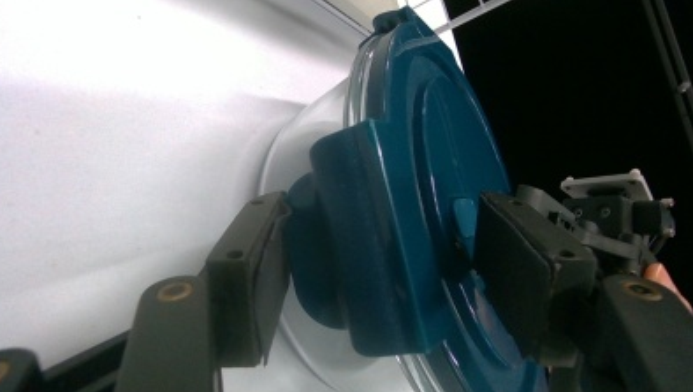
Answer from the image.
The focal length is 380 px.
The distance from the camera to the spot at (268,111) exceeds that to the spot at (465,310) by 66 millimetres.
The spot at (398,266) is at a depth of 80 millimetres.
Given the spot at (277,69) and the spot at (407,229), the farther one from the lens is the spot at (277,69).
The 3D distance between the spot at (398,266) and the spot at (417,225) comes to 11 millimetres.
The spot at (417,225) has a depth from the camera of 86 millimetres.
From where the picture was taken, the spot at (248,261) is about 68 millimetres away.
